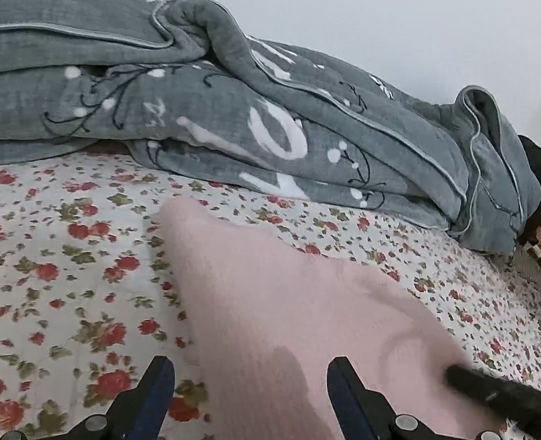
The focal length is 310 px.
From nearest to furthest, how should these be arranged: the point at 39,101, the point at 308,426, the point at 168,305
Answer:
1. the point at 308,426
2. the point at 168,305
3. the point at 39,101

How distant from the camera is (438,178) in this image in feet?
1.64

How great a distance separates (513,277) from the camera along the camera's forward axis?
0.60 metres

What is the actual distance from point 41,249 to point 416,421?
0.28m

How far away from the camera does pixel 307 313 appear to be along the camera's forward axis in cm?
18.0

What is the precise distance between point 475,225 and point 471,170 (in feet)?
0.39

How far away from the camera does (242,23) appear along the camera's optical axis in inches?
22.71

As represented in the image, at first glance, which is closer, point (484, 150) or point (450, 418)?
point (450, 418)

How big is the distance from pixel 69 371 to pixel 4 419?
0.06 metres

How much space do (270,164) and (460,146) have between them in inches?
18.22

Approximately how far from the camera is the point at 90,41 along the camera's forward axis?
27.3cm

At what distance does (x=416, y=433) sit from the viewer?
6.0 cm

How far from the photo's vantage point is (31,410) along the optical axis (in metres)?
0.11

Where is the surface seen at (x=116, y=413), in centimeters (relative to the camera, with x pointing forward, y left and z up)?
(6.7, 4.4, -5.3)

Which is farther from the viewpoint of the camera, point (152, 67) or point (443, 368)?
point (152, 67)

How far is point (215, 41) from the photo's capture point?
360 mm

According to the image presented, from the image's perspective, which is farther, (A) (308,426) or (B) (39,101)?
(B) (39,101)

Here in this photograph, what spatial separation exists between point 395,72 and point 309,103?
49.6cm

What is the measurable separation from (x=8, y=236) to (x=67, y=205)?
0.249 feet

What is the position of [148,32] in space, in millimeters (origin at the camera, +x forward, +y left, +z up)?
(333, 151, 259)

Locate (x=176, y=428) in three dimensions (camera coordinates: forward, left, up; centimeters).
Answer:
(13.9, 5.3, -11.6)

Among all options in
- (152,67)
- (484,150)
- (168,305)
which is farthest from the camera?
(484,150)

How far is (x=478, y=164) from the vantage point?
55.3 cm
